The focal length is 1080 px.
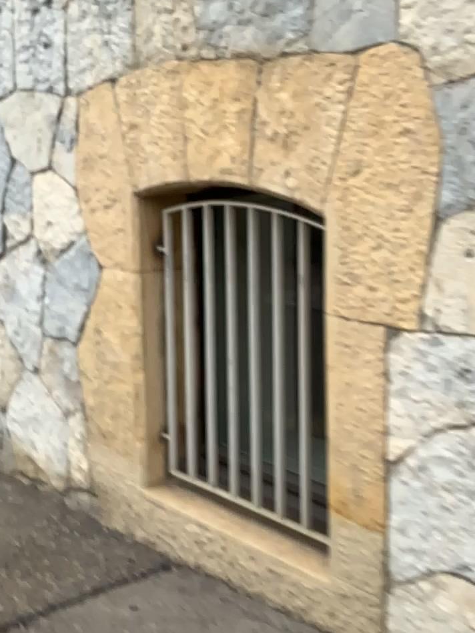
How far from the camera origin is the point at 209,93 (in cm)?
306

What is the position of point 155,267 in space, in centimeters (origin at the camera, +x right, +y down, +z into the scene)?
(-27, -16, 350)

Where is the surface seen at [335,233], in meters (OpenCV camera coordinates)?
(0.25, -0.21, 2.74)

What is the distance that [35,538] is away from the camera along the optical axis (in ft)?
12.4

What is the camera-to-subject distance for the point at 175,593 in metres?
3.30

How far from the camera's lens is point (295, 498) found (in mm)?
3572

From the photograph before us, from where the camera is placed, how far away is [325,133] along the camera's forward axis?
271cm

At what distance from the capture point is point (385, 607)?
2.80m

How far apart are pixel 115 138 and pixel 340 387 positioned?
46.7 inches

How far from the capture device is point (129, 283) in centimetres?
355

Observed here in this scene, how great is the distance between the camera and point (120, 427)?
12.1ft

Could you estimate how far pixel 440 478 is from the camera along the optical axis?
2.60 meters

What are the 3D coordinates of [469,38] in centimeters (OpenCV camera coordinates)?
(50, -60, 234)
